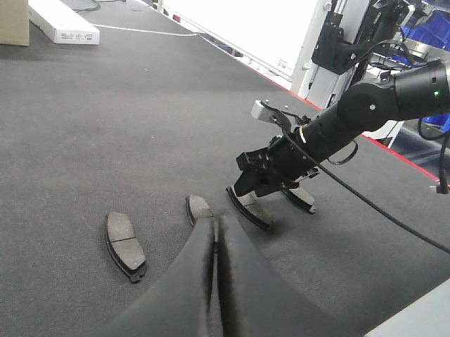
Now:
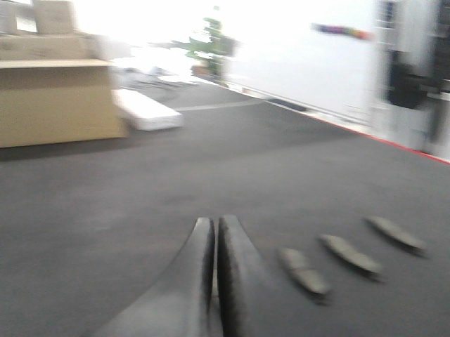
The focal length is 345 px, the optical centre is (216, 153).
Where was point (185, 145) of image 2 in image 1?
[101, 69]
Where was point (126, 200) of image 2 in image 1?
[20, 122]
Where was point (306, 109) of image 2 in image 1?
[237, 54]
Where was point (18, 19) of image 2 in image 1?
out of view
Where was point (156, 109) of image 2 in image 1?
[73, 21]
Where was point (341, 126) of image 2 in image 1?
[268, 77]
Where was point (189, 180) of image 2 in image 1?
[101, 110]
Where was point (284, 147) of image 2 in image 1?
[209, 89]
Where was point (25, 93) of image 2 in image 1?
out of view
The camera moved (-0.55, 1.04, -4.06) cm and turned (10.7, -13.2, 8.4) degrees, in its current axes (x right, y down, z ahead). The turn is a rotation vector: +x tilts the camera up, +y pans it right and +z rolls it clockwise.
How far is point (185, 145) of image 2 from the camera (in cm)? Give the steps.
Match in image 1: (101, 69)
Lens distortion: small
With the camera's turn undone = (101, 69) rotated by (-10.7, 13.2, -8.4) degrees = (180, 148)
Disparity in x = 180 - 185 = -5 px, too small to triangulate
Depth by eye: about 106.4 cm
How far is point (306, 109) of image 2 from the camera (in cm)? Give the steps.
Match in image 1: (237, 54)
Lens distortion: small
With the camera's turn undone = (237, 54) rotated by (-10.7, 13.2, -8.4) degrees = (307, 111)
Disparity in y = 111 - 109 = 2 px, too small to triangulate
Depth by eye: about 149.0 cm
